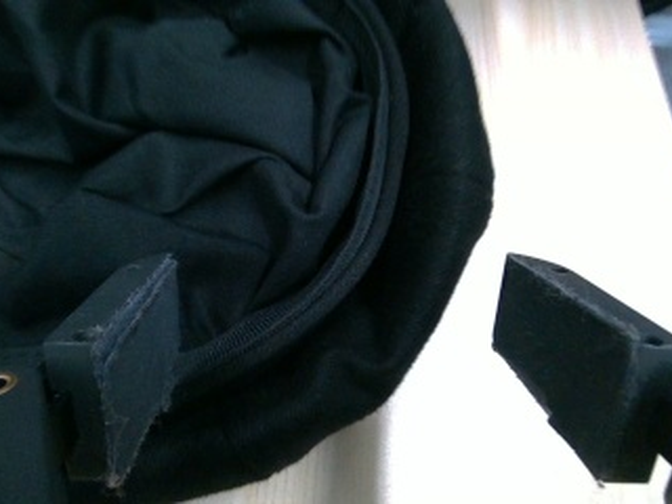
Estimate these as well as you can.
1. Depth estimate for the surface at (370, 112), please. Answer in a sentence.
It's about 0.137 m away.
2. Give me the range from the camera to the surface at (145, 458). Answer in a sentence.
It's about 0.096 m away.
3. Compute the depth of the surface at (612, 40) in camera coordinates. Answer in a sentence.
Its depth is about 0.228 m.
4. Tell me if the surface at (612, 469) is nearer to the camera than 0.05 m. True or false?
False
5. When you look at this photo, can you tell me which of the two, the surface at (68, 446) or the surface at (343, 278), is positioned farther away from the camera that took it? Answer in a sentence.
The surface at (343, 278) is the farther one.
6. How far are the surface at (612, 469) and the surface at (612, 40) from each other? Tell me briefly.
Somewhere around 0.223 m.
